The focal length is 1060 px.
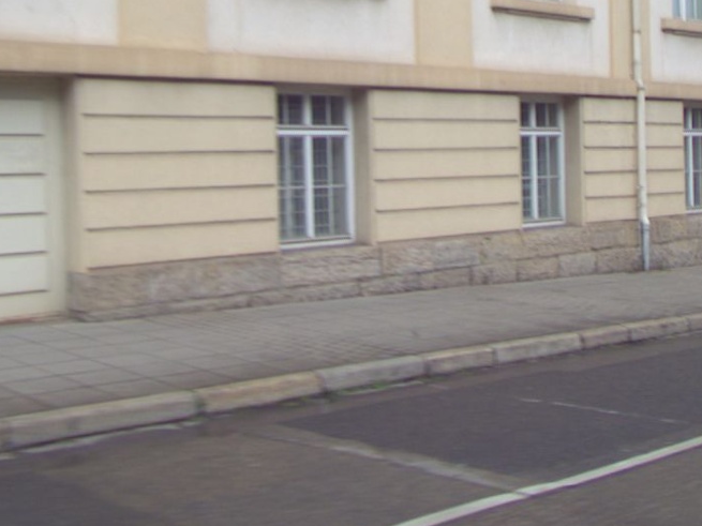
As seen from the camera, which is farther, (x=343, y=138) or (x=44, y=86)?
(x=343, y=138)

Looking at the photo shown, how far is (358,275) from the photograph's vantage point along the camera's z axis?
44.2ft

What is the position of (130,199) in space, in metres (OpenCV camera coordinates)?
(-2.36, -0.65, 11.34)

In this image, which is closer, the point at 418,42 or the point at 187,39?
the point at 187,39

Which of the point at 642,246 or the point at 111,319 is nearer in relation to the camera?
the point at 111,319

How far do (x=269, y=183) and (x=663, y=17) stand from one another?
9.00 meters

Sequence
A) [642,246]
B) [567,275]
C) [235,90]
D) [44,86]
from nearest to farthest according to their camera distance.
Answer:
[44,86] < [235,90] < [567,275] < [642,246]

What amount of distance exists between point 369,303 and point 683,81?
8620 mm

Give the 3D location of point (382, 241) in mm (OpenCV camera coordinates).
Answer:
(394, -274, 13809)

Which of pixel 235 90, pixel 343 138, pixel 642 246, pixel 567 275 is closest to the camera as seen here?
pixel 235 90

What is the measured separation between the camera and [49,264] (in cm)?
1119

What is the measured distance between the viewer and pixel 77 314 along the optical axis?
11.2 metres

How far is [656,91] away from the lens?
17750 millimetres

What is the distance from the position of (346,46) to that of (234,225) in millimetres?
2861

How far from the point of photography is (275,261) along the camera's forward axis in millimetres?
12575

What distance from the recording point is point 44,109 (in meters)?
11.1

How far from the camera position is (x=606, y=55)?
17.1 metres

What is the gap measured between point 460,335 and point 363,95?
14.6 feet

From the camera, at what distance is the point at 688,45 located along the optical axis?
18.7 metres

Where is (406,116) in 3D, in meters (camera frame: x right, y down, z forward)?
(0.73, -1.88, 14.02)

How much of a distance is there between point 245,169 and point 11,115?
2.76 metres

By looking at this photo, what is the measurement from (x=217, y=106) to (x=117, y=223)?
5.86 feet

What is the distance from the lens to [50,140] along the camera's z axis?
36.5 feet
